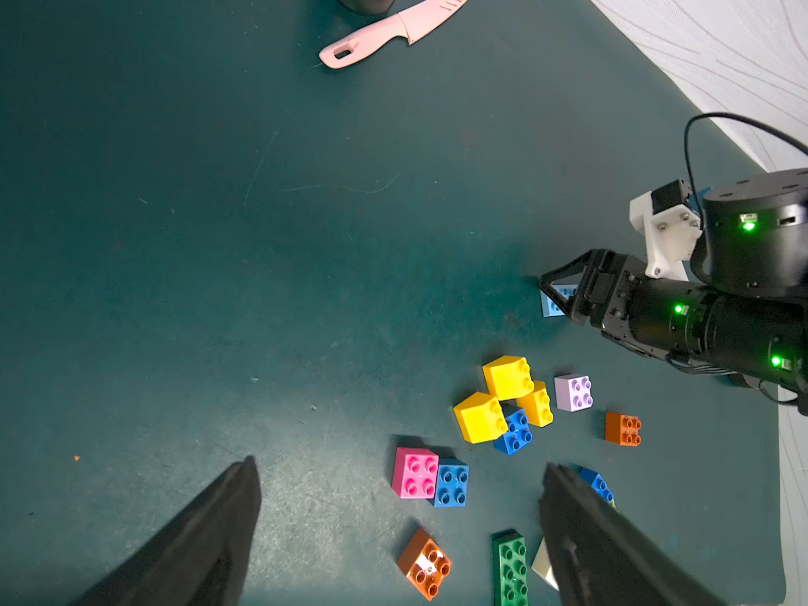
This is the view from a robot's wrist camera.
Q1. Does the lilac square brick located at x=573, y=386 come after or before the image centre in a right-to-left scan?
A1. Before

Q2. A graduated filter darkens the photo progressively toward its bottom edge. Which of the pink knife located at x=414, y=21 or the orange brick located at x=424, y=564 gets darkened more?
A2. The orange brick

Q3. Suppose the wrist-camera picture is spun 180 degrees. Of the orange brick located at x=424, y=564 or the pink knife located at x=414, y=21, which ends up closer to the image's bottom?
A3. The pink knife

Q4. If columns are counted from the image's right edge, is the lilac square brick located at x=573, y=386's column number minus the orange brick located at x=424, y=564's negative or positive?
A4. Negative

